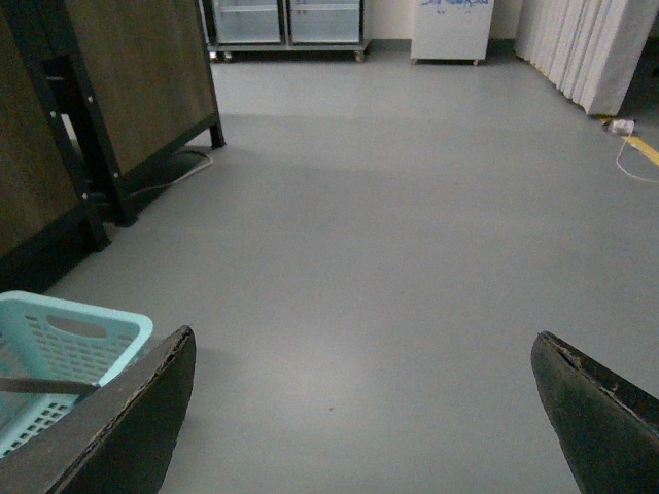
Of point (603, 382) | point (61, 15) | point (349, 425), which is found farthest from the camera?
point (61, 15)

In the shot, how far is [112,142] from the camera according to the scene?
1.04 m

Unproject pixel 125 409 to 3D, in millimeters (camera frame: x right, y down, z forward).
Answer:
(-35, 27, 70)

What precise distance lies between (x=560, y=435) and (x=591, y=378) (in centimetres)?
1.8

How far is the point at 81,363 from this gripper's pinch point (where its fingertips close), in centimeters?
69.5

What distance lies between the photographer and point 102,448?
6.5 centimetres

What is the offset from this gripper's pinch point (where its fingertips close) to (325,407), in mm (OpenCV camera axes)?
(-15, 231, 570)

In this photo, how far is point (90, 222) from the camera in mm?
1014

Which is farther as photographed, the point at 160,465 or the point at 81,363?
the point at 81,363

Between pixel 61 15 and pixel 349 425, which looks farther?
pixel 61 15

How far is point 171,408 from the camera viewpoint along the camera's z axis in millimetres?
85

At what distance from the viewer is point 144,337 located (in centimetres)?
55.8

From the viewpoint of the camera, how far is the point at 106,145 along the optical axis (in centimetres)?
102.1

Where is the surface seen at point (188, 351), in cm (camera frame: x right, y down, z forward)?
(-3.2, 2.3, 9.4)

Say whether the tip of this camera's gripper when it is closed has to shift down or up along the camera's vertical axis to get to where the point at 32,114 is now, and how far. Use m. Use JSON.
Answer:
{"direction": "up", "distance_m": 0.310}

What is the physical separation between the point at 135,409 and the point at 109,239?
1166mm

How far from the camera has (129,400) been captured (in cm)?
7.2

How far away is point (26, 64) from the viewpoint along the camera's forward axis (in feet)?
2.73

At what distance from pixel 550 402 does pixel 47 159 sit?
1.06 meters

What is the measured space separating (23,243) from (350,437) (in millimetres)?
772

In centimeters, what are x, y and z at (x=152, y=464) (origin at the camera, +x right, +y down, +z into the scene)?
(-3.5, 4.2, 8.0)

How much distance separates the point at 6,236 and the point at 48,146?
0.701 ft

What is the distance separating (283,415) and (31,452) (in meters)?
0.64

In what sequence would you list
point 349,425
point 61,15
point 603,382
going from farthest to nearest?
point 61,15 → point 349,425 → point 603,382

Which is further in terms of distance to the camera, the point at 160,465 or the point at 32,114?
the point at 32,114

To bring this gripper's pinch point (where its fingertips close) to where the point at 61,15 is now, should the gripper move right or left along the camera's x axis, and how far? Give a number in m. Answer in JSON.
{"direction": "left", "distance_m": 0.592}

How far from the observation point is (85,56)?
3.100ft
